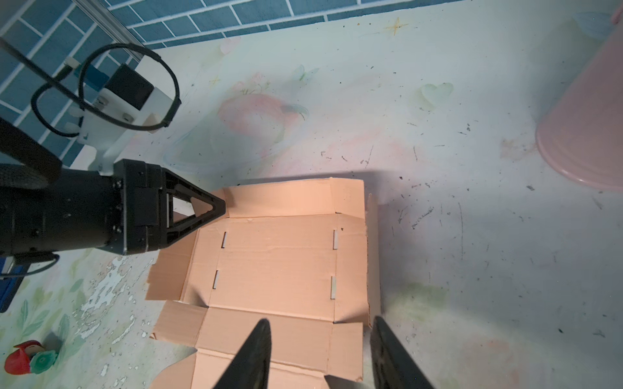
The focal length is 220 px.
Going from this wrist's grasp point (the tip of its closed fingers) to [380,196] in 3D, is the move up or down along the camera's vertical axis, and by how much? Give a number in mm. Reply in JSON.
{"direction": "up", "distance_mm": 57}

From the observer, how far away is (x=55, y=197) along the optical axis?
0.476 ft

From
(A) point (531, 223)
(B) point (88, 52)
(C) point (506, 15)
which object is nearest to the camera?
(A) point (531, 223)

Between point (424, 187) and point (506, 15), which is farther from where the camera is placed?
point (506, 15)

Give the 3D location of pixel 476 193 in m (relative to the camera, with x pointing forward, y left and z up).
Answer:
(0.210, -0.152, 0.009)

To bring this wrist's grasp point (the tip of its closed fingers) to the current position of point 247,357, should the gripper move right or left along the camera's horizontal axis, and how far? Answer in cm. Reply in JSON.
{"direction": "left", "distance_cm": 2.2}

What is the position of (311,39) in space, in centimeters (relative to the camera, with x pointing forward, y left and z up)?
(38.2, 1.0, 26.7)

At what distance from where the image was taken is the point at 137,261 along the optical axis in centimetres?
32.1

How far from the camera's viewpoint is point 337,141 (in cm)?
28.4

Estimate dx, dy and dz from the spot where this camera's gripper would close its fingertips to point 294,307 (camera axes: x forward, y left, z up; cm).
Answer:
(13.0, 2.2, -4.9)

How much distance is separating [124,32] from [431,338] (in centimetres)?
89.2

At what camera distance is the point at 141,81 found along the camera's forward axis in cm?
19.4

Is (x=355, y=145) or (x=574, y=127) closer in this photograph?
(x=574, y=127)

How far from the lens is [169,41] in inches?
22.33

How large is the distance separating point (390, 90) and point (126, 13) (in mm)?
676

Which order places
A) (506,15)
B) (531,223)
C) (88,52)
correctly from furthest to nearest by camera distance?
(88,52)
(506,15)
(531,223)

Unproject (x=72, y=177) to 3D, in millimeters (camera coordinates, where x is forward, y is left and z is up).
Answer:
(153, 171, 17)

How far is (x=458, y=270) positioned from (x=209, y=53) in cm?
58.5

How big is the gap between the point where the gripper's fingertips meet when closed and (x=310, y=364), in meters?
0.136

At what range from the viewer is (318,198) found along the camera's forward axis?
0.245m

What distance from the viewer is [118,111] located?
195 millimetres

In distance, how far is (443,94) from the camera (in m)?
0.259

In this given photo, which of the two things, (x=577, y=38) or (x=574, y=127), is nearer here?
(x=574, y=127)

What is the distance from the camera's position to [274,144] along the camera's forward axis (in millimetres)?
318

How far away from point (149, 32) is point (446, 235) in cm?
78.8

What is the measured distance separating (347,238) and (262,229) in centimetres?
10.6

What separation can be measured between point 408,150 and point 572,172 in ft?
0.433
